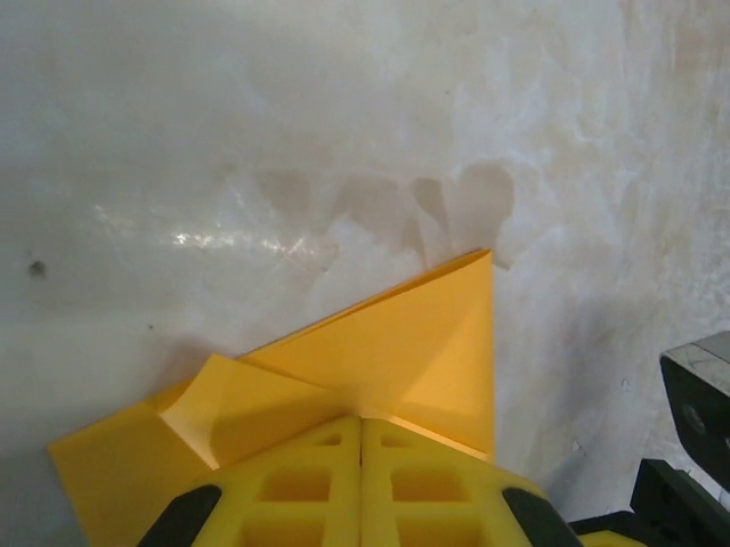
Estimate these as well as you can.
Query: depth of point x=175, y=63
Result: 0.060 m
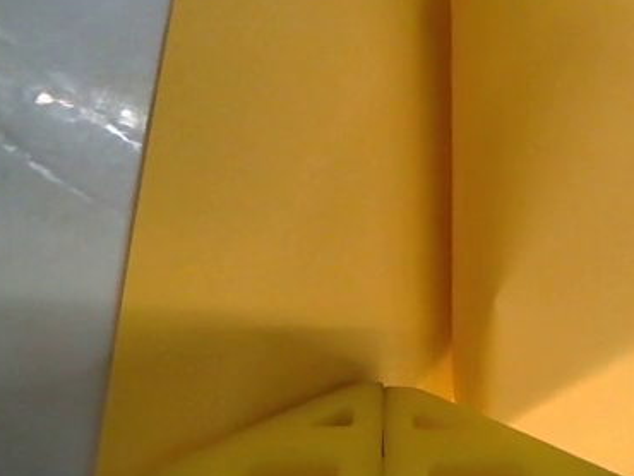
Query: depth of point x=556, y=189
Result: 0.082 m
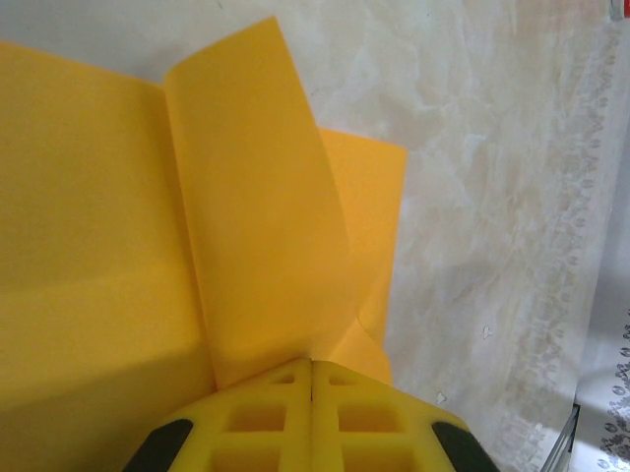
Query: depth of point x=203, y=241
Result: 0.067 m
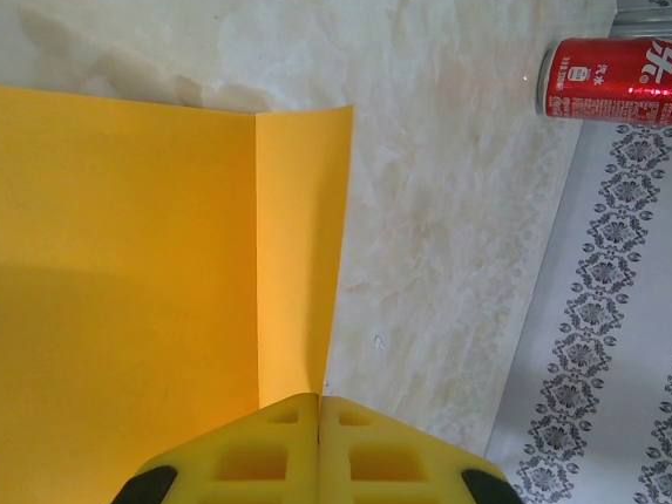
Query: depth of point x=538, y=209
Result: 0.536 m
